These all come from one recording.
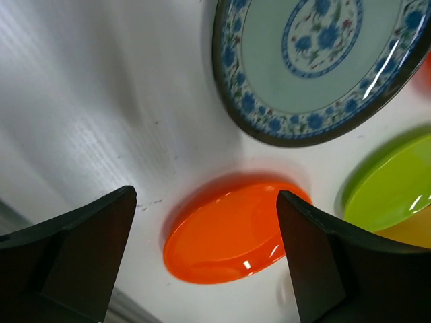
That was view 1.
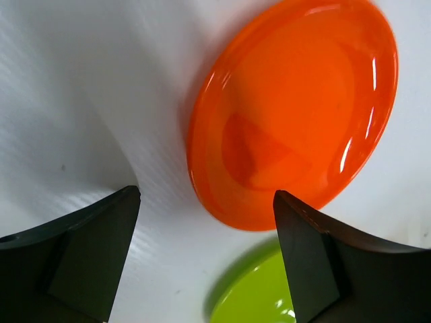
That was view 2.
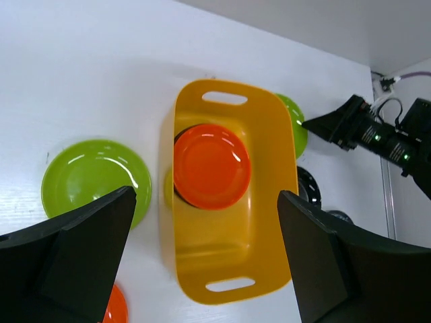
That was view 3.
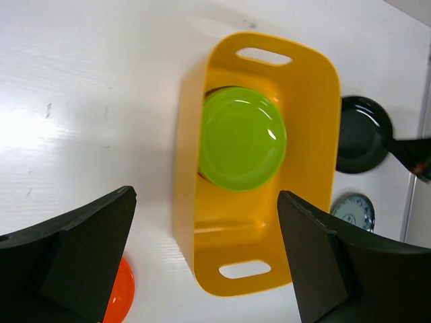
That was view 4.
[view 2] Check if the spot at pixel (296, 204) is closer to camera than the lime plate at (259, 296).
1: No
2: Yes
2
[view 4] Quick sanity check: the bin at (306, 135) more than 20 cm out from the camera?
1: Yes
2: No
1
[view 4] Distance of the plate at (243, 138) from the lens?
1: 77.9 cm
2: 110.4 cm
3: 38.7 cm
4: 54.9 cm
3
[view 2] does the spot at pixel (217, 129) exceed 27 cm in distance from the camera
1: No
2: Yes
1
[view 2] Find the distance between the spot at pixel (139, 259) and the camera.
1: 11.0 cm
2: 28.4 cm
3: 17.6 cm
3
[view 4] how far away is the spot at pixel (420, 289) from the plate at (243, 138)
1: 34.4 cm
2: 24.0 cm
1
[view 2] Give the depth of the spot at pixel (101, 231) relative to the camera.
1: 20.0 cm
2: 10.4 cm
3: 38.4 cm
2
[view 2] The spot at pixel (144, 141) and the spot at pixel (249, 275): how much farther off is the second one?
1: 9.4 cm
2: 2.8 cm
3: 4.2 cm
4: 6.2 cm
1
